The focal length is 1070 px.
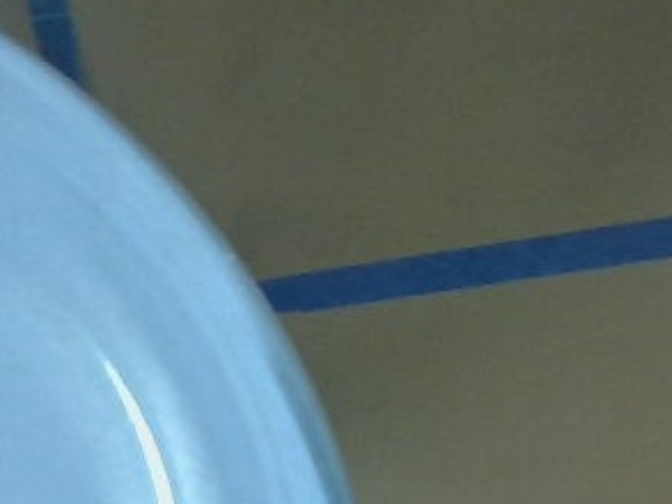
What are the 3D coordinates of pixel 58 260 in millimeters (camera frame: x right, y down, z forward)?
(-50, 1, 189)

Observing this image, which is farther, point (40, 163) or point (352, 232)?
point (352, 232)

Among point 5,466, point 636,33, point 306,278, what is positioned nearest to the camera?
point 5,466

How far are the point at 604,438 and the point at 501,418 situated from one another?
25mm

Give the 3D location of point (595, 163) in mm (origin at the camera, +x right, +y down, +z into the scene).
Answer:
(59, -20, 247)

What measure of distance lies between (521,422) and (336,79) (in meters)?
0.095

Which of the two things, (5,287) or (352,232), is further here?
(352,232)

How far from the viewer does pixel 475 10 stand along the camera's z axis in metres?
0.241

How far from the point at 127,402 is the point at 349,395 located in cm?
9.4

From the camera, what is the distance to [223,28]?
0.247 metres

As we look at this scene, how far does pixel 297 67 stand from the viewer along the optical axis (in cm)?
24.8

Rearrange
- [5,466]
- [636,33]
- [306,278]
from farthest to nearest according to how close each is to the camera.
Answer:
[306,278] > [636,33] > [5,466]

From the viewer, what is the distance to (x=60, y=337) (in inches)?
7.34

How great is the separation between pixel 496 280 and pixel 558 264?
0.048ft

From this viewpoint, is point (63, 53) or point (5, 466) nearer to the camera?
point (5, 466)

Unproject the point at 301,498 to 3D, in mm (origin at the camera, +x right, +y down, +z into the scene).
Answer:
(-5, 37, 162)

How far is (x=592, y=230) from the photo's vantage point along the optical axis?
25.0cm

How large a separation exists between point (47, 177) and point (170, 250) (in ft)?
0.106

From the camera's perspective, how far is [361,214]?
255 millimetres

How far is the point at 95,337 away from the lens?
18.4 cm

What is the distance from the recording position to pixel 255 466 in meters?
0.169

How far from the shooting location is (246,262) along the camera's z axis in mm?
260

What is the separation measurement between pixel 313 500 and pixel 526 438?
0.118 meters
